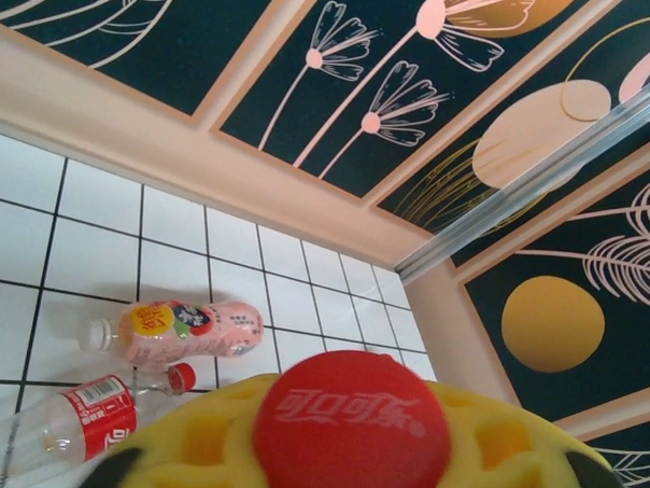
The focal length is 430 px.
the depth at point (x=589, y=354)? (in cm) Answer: 72.4
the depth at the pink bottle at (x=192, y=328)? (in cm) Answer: 45.9
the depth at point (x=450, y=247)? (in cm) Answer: 96.3
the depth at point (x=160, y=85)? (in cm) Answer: 54.5
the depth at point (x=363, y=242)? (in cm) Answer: 92.8
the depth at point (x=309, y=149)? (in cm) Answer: 68.6
